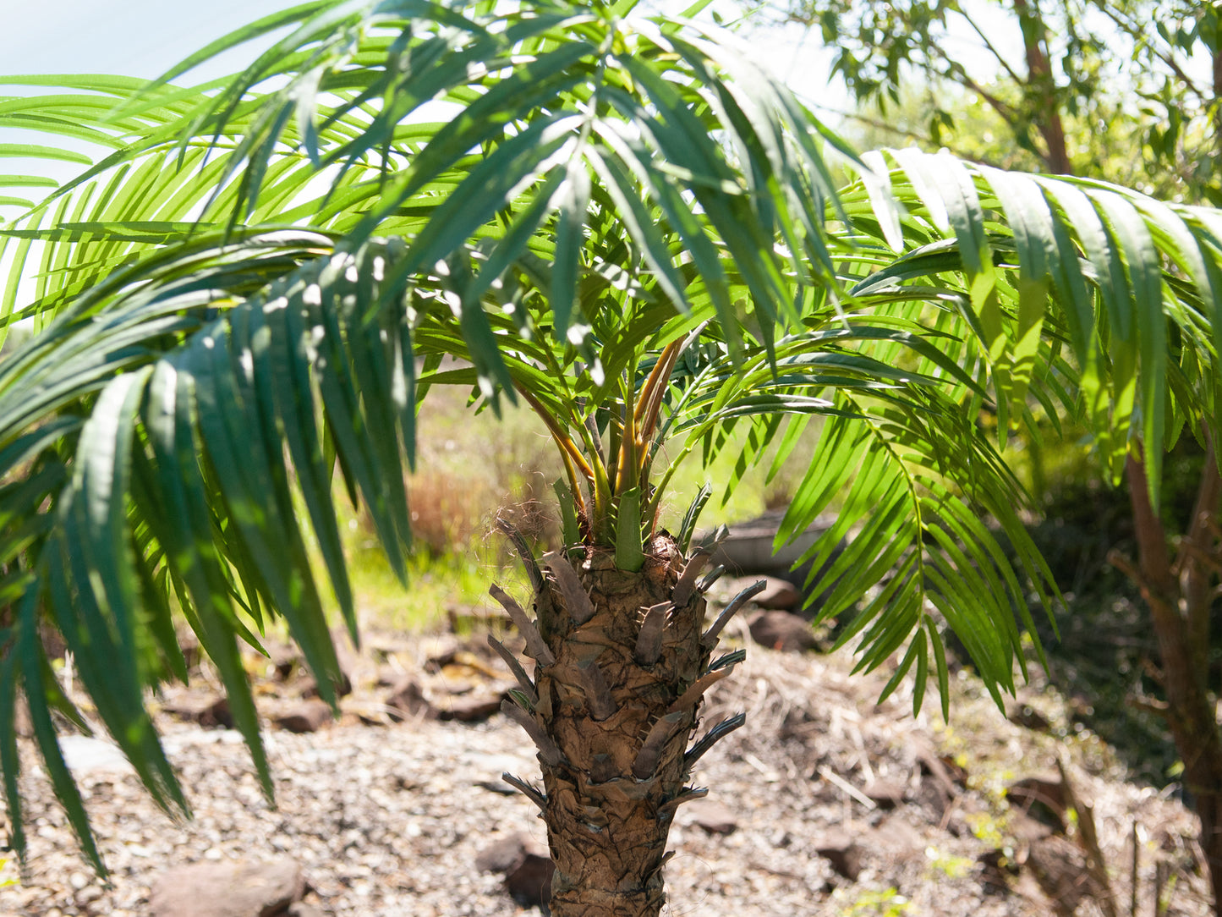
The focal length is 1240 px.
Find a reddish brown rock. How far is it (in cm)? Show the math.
Location: (781, 631)
Opposite edges: (749, 623), (814, 641)
Size in pixels = sqrt((814 - 749)^2 + (641 - 623)^2) = 67 px
True size: about 22.0 cm
Depth = focal length * true size / size in pixels = 1240 * 22.0 / 67 = 407.2 cm
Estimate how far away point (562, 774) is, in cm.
196.9
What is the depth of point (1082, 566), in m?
4.567
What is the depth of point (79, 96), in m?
1.935
